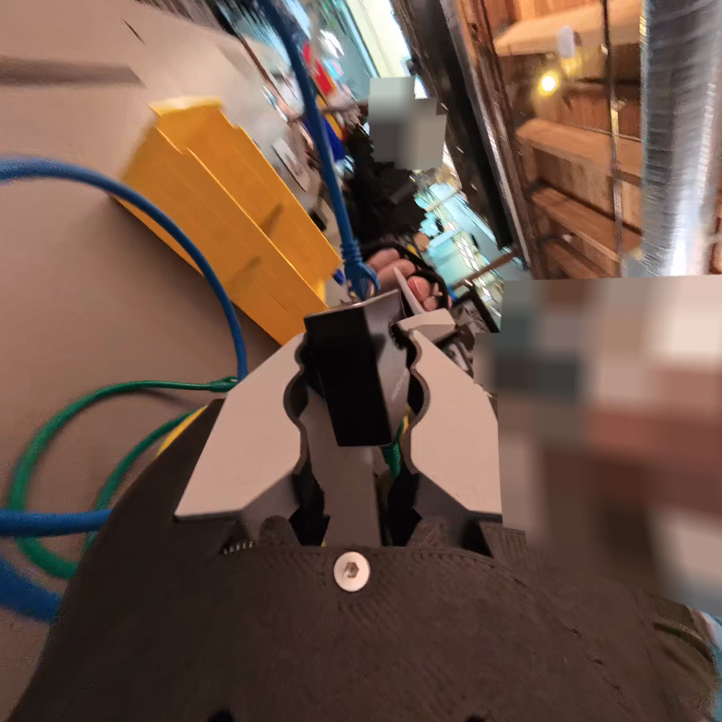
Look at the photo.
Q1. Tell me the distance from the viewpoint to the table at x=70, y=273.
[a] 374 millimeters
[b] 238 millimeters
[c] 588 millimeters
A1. b

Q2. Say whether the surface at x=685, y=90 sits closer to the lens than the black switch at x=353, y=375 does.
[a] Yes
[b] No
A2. b

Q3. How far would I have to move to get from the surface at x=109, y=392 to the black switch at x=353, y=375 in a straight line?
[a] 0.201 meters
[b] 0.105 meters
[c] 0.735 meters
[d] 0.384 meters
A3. a

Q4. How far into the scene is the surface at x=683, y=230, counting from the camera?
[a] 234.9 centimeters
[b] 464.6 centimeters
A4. a

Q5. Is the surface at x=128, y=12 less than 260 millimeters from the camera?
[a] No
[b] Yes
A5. a

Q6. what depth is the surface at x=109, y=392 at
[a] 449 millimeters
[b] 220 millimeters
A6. b

